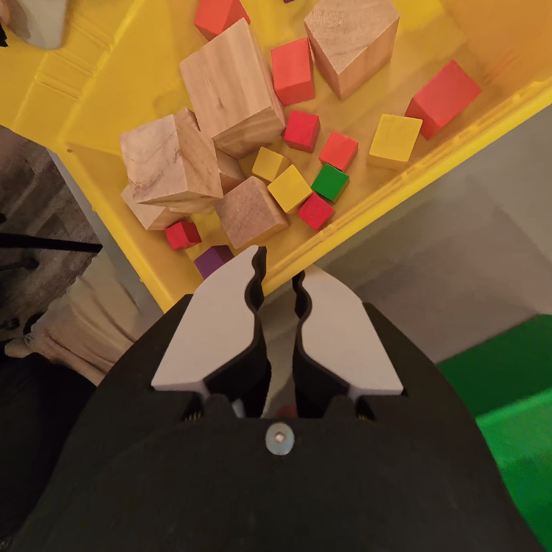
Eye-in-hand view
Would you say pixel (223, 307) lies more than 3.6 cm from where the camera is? Yes
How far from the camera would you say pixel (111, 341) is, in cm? About 34.7 cm.
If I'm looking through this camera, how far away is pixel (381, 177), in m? The depth is 0.173 m.
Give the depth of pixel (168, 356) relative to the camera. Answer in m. Depth: 0.071 m.
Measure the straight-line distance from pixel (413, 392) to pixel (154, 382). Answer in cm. About 6.8 cm apart.
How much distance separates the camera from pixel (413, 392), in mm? I'd say 62 mm.
